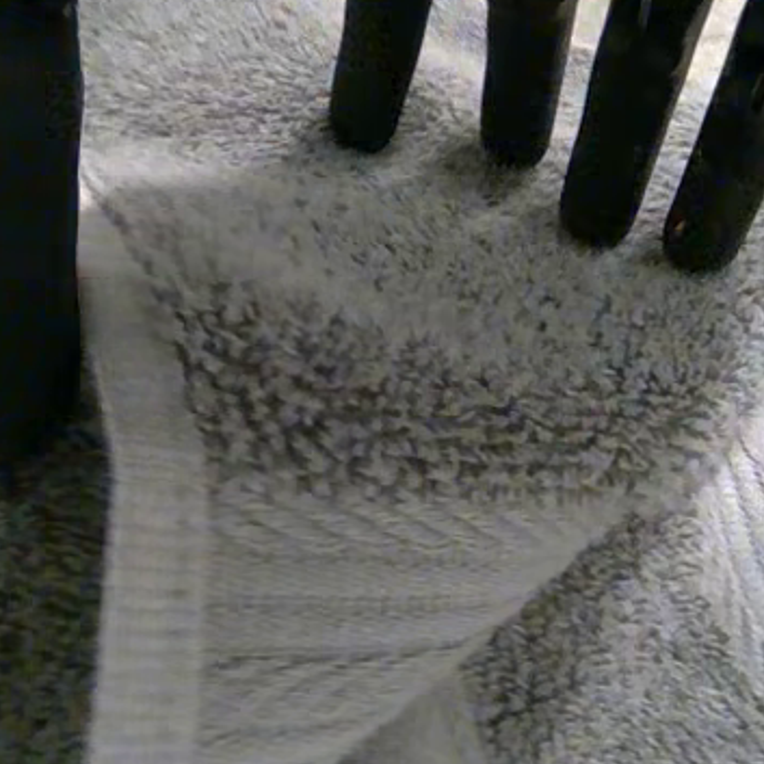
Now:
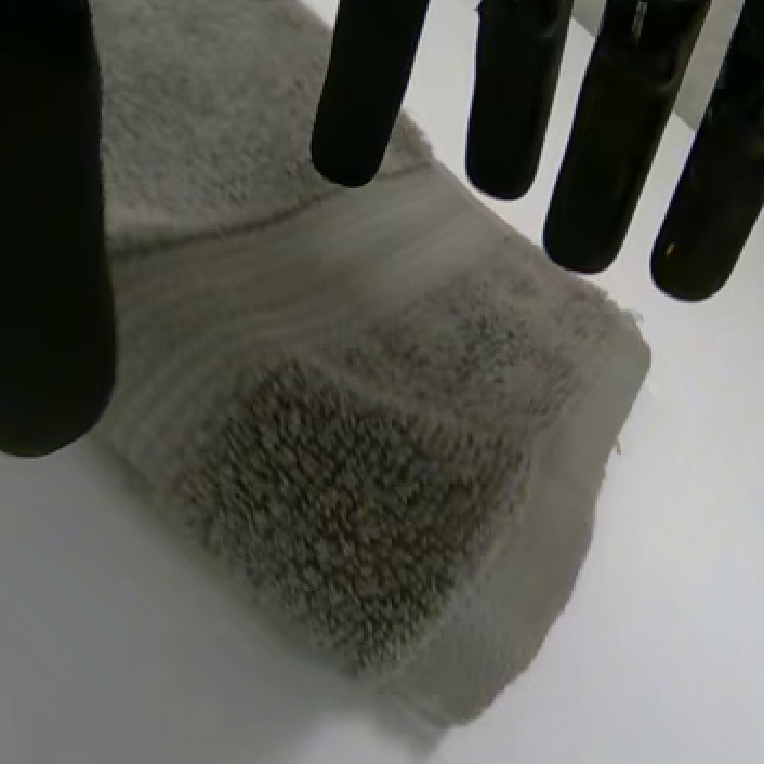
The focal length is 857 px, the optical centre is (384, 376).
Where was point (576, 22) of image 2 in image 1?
hidden
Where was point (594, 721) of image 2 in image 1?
out of view
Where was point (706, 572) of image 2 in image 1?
out of view
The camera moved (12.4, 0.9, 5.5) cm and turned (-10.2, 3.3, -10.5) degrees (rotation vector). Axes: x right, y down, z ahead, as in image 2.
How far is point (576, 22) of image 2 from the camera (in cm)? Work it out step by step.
Match in image 1: hidden, so can't triangulate
Depth ~ 61.3 cm
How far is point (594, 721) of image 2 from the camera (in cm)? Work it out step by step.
Match in image 1: out of view, so can't triangulate
Depth ~ 19.5 cm
